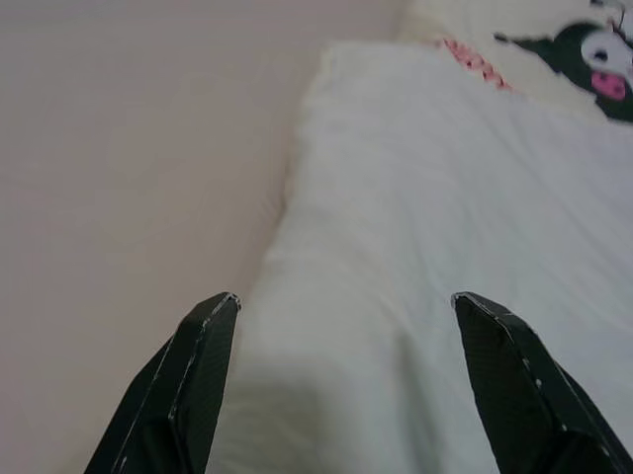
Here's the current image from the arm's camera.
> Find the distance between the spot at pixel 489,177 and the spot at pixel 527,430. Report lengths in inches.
9.6
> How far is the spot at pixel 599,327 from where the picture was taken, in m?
0.236
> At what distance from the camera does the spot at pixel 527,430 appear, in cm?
7.5
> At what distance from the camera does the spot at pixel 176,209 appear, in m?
0.296
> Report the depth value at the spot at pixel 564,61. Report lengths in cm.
49.8
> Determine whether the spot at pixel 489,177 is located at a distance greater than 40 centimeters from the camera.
No.
